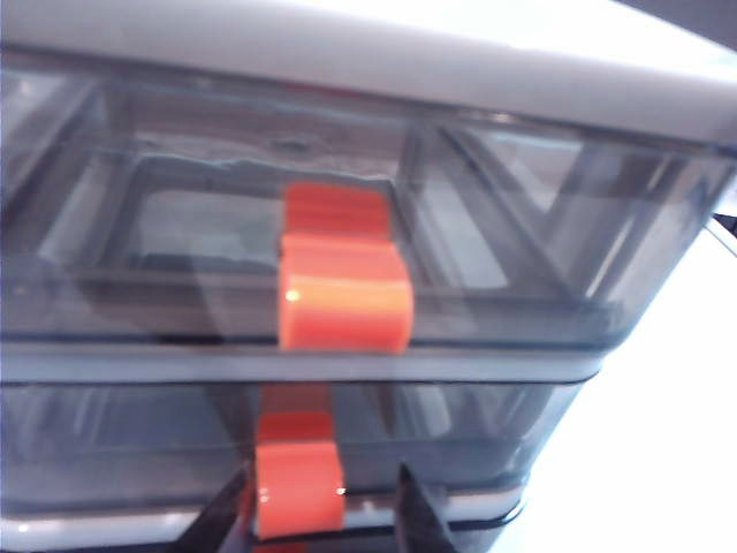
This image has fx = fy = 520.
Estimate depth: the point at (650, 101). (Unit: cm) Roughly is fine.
~7 cm
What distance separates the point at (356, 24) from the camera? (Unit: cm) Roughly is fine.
~6 cm
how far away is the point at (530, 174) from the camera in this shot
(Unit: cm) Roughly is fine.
~8 cm
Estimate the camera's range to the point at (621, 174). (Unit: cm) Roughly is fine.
~8 cm
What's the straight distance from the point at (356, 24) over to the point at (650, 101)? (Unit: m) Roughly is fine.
~0.04 m
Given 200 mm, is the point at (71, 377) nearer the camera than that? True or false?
true
